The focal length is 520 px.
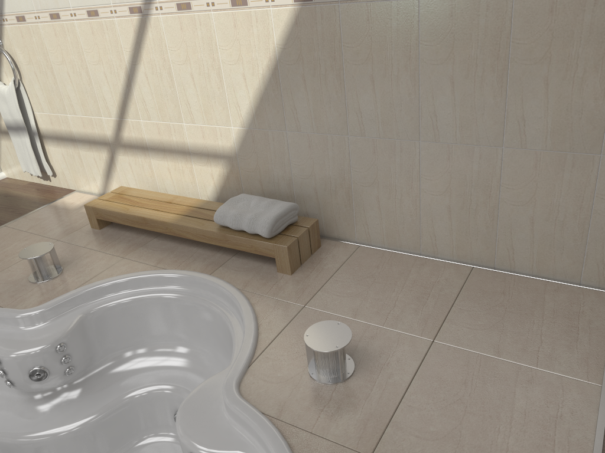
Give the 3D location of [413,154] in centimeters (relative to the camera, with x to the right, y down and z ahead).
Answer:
(43, -28, 203)

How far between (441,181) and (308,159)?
0.59 m

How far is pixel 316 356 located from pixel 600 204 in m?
1.08

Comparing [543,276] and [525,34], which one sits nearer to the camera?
[525,34]

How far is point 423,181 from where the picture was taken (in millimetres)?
2059

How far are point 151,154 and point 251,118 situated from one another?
76 centimetres

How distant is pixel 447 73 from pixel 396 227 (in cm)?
68

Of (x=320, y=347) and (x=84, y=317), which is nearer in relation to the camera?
(x=320, y=347)

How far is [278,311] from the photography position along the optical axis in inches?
77.7

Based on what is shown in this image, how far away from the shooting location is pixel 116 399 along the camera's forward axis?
2.21 m

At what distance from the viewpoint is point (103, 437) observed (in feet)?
7.16

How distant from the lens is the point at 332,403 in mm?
1541

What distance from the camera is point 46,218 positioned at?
9.87ft

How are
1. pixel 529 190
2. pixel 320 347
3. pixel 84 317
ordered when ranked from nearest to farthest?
1. pixel 320 347
2. pixel 529 190
3. pixel 84 317

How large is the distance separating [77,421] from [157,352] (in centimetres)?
42

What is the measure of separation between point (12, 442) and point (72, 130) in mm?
1763

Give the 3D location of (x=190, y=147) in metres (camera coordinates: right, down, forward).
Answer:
(-0.57, -0.40, 2.65)

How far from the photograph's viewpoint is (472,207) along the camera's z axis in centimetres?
200

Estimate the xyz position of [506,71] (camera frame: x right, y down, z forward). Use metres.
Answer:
(0.67, -0.51, 1.72)

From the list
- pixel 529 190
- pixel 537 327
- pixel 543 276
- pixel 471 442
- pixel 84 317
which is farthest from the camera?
pixel 84 317

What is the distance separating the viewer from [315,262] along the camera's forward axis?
7.41 feet

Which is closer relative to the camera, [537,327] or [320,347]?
[320,347]

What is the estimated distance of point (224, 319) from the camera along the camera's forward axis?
207 cm
